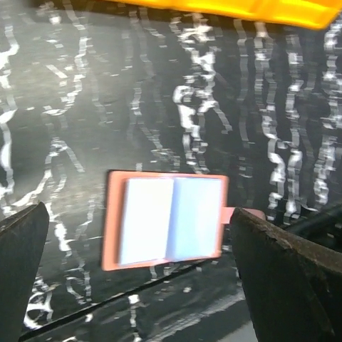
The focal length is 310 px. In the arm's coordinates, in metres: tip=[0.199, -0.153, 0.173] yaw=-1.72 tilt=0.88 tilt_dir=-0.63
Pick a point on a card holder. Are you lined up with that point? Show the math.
Card holder: pixel (165, 220)
Where the gripper would land if it went straight down: (54, 173)
Error right in the image ≈ 0.117 m
Error up in the image ≈ -0.057 m
Image right, in the arm's axes = (cos(yaw), sin(yaw)) = (cos(-1.72), sin(-1.72)) = (-0.149, -0.989)
Image up, in the arm's axes = (-sin(yaw), cos(yaw)) = (0.989, -0.149)
Move = error right · image right + error up · image up = 0.117 · (-0.149, -0.989) + (-0.057) · (0.989, -0.149) = (-0.074, -0.107) m
Target = tip + move = (0.199, -0.153) + (-0.074, -0.107) = (0.125, -0.260) m
Length of the move = √((-0.074)² + (-0.107)²) = 0.130 m
Lined up (within 0.02 m)? 0.130 ≥ 0.02, so no
